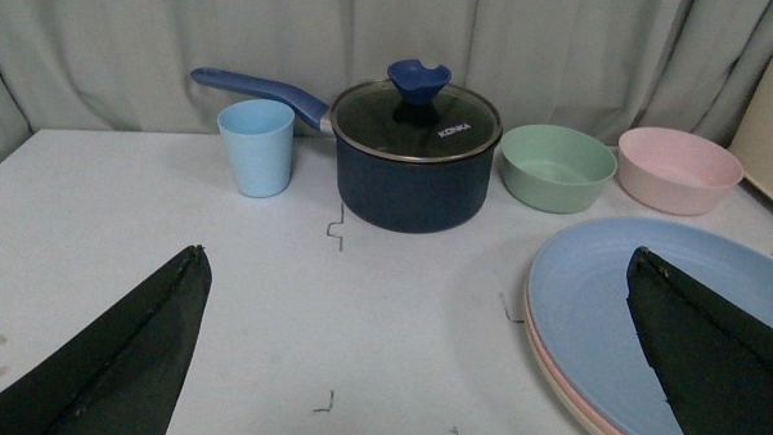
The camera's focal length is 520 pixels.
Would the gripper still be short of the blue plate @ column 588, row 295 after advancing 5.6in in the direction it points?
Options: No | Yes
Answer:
Yes
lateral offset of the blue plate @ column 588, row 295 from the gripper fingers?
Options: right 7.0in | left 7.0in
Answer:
right 7.0in
